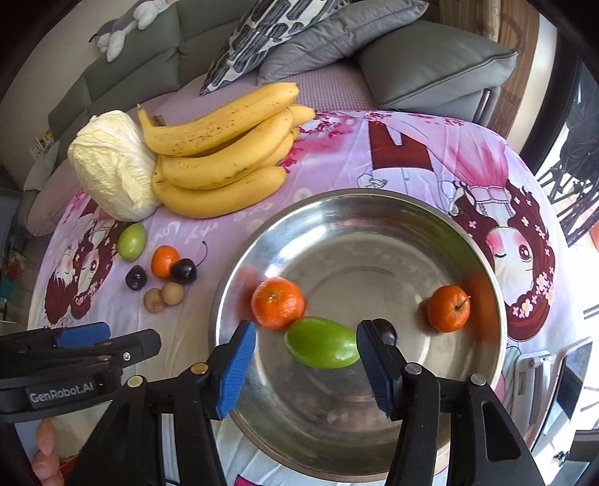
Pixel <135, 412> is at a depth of 0.047m.
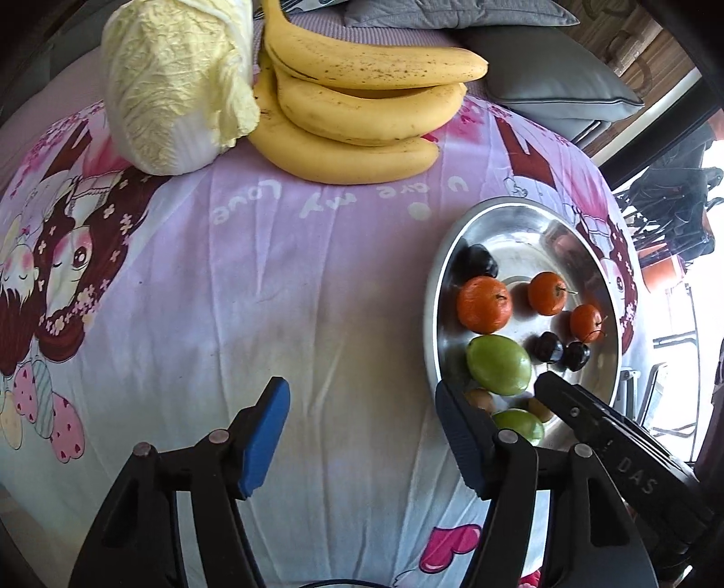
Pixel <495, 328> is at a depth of 0.170m.
